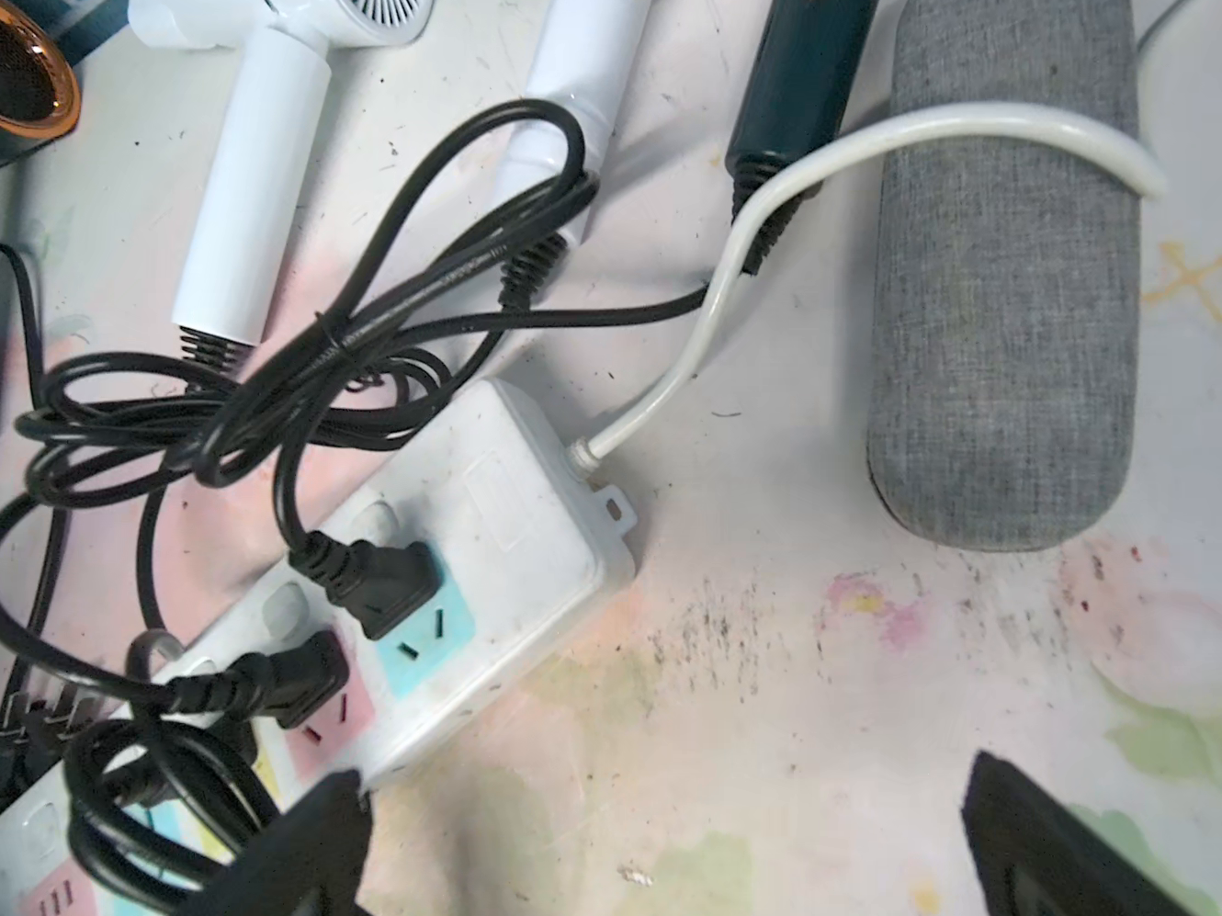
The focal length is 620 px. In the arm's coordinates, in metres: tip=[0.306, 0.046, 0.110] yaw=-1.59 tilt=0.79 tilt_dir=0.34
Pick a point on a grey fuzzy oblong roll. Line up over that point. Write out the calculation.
Grey fuzzy oblong roll: pixel (1003, 249)
Where the gripper would land: (761, 704)
Error right in the picture ≈ 0.071 m
Error up in the picture ≈ 0.106 m
Picture right, in the arm's axes = (cos(yaw), sin(yaw)) = (cos(-1.59), sin(-1.59)) = (-0.019, -1.000)
Picture up, in the arm's axes = (-sin(yaw), cos(yaw)) = (1.000, -0.019)
Move = error right * picture right + error up * picture up = 0.071 * (-0.019, -1.000) + 0.106 * (1.000, -0.019) = (0.105, -0.073) m
New position = tip + move = (0.306, 0.046) + (0.105, -0.073) = (0.411, -0.027) m
Length of the move = sqrt(0.105^2 + (-0.073)^2) = 0.128 m
Already lined up (within 0.02 m)? 0.128 >= 0.02, so no
